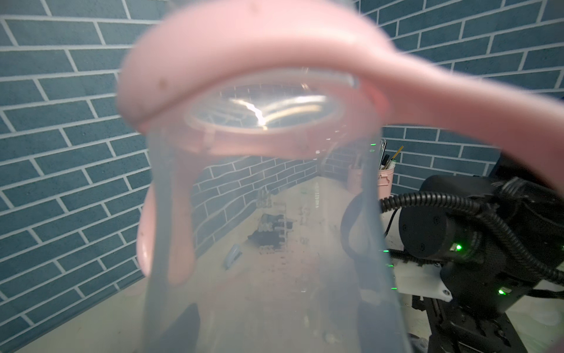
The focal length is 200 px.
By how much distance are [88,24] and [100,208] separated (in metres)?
0.356

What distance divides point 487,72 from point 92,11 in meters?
0.940

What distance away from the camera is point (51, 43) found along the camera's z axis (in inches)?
14.17

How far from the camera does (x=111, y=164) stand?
46.2 centimetres

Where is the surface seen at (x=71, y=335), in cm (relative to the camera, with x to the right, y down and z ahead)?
(-43.5, 29.0, 41.8)

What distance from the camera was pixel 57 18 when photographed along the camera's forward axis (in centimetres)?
35.9

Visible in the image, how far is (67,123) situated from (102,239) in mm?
254

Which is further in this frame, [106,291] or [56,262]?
[106,291]

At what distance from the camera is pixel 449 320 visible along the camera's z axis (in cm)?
20.5

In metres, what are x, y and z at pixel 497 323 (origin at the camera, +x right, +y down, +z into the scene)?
(0.221, 0.124, 0.195)

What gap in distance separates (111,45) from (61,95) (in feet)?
0.447

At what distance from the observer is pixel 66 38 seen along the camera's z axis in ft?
1.217

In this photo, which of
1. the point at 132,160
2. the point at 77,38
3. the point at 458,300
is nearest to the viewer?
the point at 458,300

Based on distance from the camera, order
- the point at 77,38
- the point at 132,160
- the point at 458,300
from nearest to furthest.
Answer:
the point at 458,300 → the point at 77,38 → the point at 132,160

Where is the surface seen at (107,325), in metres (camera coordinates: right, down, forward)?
(-0.367, 0.277, 0.428)

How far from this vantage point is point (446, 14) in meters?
0.559

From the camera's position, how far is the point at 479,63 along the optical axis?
54.1 cm

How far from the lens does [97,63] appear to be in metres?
0.407

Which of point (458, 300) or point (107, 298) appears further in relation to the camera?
point (107, 298)

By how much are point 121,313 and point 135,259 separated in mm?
131

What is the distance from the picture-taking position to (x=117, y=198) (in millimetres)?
486

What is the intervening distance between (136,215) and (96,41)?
1.200 feet

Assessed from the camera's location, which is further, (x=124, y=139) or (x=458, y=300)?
(x=124, y=139)
